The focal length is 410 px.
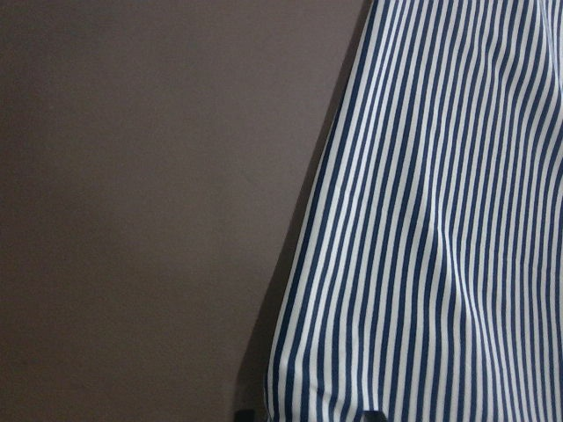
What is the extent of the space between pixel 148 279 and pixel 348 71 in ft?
0.475

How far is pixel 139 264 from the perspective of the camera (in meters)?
0.169

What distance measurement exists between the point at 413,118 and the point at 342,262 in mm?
92

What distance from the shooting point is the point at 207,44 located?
0.638 ft

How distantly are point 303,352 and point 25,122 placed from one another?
151 mm

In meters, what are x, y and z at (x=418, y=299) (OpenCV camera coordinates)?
(0.070, 0.044, 0.209)

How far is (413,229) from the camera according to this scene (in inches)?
8.39

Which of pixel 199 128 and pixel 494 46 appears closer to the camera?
pixel 199 128

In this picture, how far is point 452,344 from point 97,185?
0.185 m

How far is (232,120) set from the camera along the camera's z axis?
0.631ft

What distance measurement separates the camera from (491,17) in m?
0.255

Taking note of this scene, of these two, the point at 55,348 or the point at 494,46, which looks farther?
the point at 494,46

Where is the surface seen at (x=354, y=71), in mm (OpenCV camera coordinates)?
(39, -75, 218)

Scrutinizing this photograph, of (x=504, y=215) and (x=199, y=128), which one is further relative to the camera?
(x=504, y=215)

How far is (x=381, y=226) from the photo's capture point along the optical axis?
20.8cm

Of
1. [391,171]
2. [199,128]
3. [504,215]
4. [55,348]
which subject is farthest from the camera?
[504,215]

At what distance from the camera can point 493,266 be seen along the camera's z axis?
0.232 m

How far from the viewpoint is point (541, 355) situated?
235 millimetres

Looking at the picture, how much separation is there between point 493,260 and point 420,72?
11.5cm

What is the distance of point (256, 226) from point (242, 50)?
87 mm

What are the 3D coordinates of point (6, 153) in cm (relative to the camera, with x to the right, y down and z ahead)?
(-10.9, -2.4, 16.1)

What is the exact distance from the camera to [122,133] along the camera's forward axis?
17.6 centimetres

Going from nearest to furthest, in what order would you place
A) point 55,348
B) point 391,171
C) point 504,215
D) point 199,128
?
point 55,348
point 199,128
point 391,171
point 504,215
